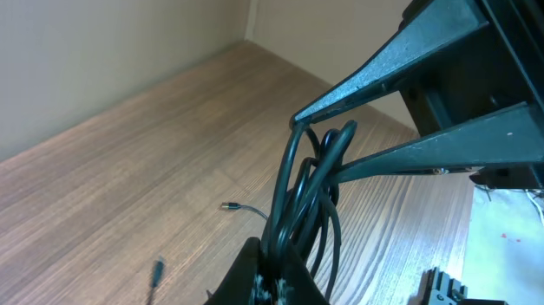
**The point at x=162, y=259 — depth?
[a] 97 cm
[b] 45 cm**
b

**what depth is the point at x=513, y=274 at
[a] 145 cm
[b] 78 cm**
a

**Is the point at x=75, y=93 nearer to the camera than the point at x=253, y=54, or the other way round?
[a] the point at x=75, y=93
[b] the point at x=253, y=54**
a

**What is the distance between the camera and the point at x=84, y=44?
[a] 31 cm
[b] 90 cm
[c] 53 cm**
c

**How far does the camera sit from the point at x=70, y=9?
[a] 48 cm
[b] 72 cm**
a

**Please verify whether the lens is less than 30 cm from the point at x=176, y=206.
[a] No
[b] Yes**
a

